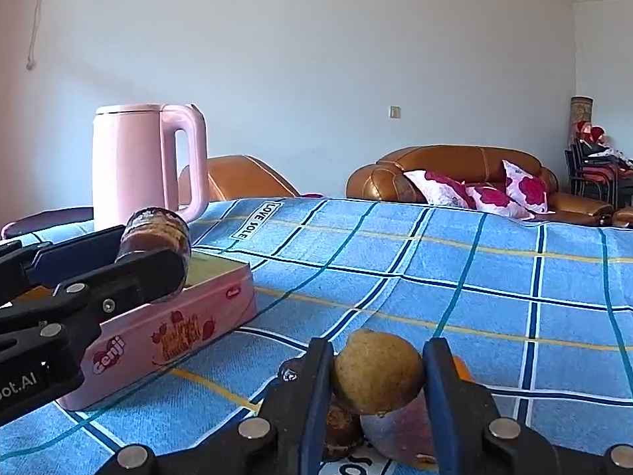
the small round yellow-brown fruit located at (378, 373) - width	2.4 centimeters.
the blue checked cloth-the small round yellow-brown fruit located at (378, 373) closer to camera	The small round yellow-brown fruit.
